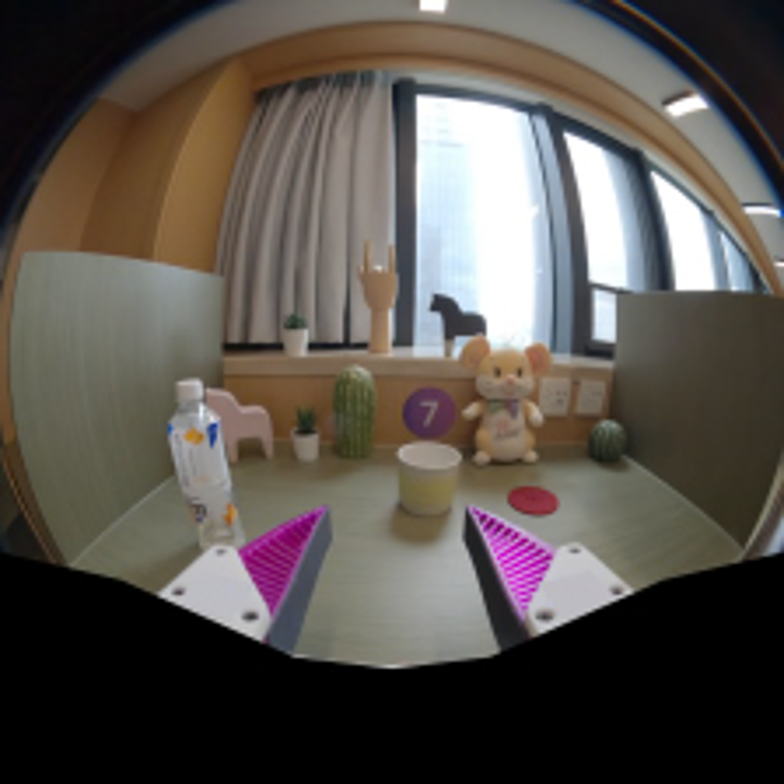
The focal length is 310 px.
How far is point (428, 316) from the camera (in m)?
1.244
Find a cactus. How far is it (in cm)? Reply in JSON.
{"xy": [355, 414], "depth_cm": 58.7}
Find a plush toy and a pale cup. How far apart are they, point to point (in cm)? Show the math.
Plush toy: pixel (509, 404), depth ≈ 57.9 cm
Pale cup: pixel (428, 481), depth ≈ 40.2 cm
Difference across the image ≈ 20.6 cm
Depth difference = 57.9 - 40.2 = 17.7 cm
Distance = sqrt(difference across the image^2 + depth difference^2) = sqrt(20.6^2 + 17.7^2) = 27.2 cm
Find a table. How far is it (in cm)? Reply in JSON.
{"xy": [386, 603], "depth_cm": 25.8}
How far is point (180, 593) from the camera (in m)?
0.057
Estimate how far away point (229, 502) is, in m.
0.293
